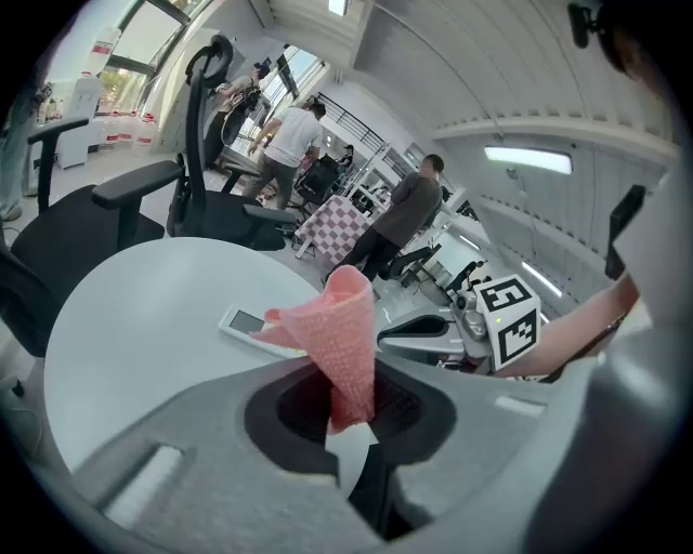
Question: Which is farther out, pixel x=288, y=303 or the soft pink waffle-textured cloth located at x=344, y=325?
Answer: pixel x=288, y=303

Question: Looking at this photo, would you say pixel x=360, y=386 is nearer to the camera than pixel x=332, y=234? (yes/no)
Answer: yes

Question: How far are pixel x=360, y=386 and the soft pink waffle-textured cloth located at x=344, y=325 from each other?
Answer: about 3.8 cm

Question: How much more distant than pixel x=427, y=218 is pixel x=466, y=185?
Answer: about 159.5 cm

Question: Along the viewing direction, how far away is pixel x=376, y=235?
Answer: about 130.2 cm

Question: I'd like the distance from the camera to pixel x=353, y=337.
Answer: about 7.0 cm

